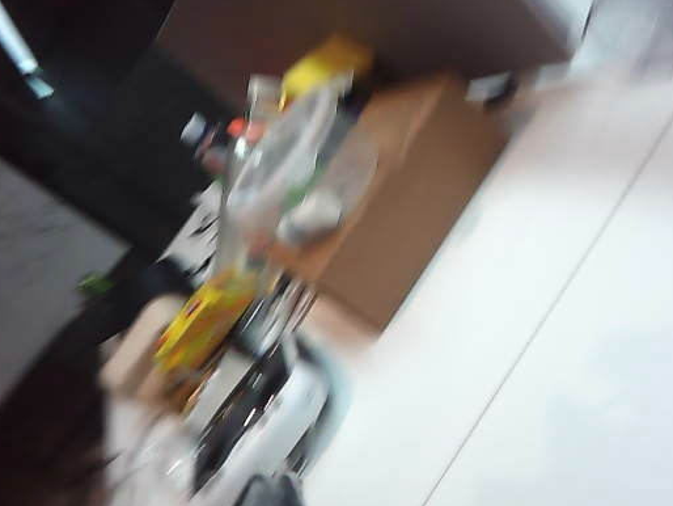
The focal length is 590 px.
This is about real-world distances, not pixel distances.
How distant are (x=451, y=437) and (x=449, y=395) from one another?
3.7 cm

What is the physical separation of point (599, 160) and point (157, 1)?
3.06 metres

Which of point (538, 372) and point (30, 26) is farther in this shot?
point (30, 26)

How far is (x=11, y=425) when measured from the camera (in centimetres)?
319.0

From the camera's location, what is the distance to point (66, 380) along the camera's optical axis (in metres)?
3.24

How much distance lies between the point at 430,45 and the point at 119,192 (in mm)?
2754

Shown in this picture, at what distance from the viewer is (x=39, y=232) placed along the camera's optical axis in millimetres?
2970

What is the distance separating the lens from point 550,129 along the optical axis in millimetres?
573

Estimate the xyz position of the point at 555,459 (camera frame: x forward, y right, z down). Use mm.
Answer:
(371, 135, 127)

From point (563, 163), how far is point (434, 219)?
0.13 metres

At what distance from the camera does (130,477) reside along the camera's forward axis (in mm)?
896

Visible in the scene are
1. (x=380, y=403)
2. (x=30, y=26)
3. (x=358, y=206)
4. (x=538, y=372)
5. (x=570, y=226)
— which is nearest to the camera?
(x=538, y=372)

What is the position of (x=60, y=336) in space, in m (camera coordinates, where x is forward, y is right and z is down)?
(3.171, -1.478, 0.446)

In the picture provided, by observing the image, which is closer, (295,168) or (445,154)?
(295,168)

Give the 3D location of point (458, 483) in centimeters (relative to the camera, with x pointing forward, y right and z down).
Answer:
(41.7, 8.5, 16.0)

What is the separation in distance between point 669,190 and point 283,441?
0.37 metres

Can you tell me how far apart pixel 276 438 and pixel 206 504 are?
91 mm

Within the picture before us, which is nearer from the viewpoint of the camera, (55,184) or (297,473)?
(297,473)

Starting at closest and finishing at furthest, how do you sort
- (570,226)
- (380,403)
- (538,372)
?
(538,372), (570,226), (380,403)

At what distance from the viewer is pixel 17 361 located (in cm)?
306.6

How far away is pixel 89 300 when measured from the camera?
57.85 inches

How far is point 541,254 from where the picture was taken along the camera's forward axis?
484mm

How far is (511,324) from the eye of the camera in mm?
467
